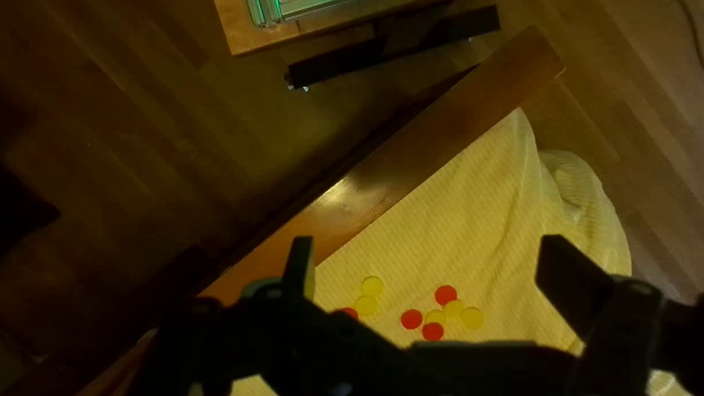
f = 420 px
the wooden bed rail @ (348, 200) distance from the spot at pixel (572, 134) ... 1100 mm
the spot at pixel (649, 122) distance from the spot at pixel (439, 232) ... 1126 mm
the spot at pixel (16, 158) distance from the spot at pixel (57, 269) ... 390 mm
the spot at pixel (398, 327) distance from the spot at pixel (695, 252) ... 1315 mm
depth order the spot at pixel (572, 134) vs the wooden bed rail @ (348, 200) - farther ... the spot at pixel (572, 134)
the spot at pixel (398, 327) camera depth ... 624 mm
